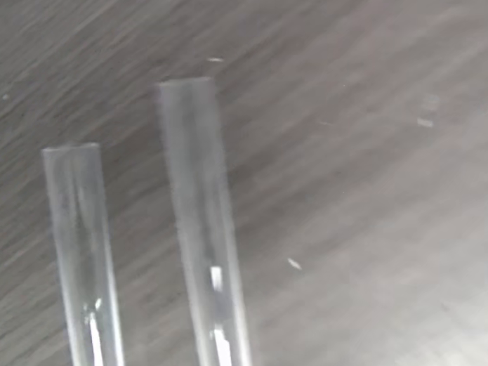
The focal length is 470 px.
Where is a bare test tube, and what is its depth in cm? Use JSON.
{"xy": [192, 125], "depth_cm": 14.4}
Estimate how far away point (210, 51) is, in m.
0.140
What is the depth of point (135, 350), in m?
0.157
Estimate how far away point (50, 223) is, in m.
0.154
